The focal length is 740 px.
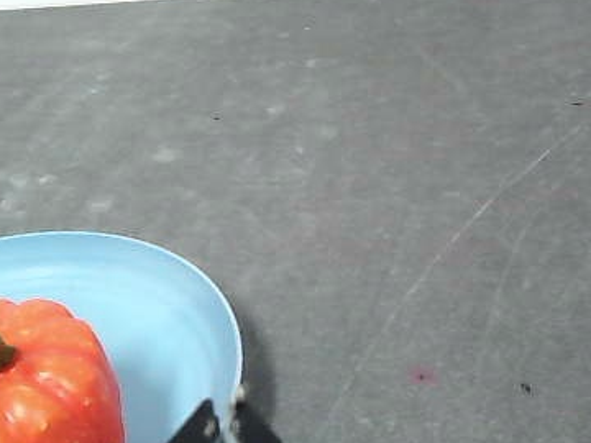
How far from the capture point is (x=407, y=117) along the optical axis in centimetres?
48.3

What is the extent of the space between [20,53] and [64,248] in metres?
0.38

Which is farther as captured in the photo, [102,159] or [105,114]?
[105,114]

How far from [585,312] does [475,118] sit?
18.7cm

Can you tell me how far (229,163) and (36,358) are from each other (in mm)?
242

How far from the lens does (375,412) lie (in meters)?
0.28

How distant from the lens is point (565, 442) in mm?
259

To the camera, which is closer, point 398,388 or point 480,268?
point 398,388

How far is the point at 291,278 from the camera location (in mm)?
349

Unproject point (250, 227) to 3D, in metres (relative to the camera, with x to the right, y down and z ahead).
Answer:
(-0.024, 0.003, 0.388)

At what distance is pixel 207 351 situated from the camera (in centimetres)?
29.5

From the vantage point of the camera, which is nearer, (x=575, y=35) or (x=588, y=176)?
(x=588, y=176)

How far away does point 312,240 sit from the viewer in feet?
1.23

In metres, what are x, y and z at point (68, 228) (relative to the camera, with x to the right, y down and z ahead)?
(-0.126, 0.004, 0.402)

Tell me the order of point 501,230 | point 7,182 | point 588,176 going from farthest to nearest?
point 7,182, point 588,176, point 501,230

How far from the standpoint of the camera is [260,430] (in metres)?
0.11

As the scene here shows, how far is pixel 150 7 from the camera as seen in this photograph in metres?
0.74

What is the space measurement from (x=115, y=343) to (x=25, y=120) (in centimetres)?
28.0

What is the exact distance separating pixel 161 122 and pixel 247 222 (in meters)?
0.15

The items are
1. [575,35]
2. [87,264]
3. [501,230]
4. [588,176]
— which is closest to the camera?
[87,264]

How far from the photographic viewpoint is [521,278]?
0.34m

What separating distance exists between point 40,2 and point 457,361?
0.66 metres

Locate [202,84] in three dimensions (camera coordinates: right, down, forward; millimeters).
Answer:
(-70, -103, 560)
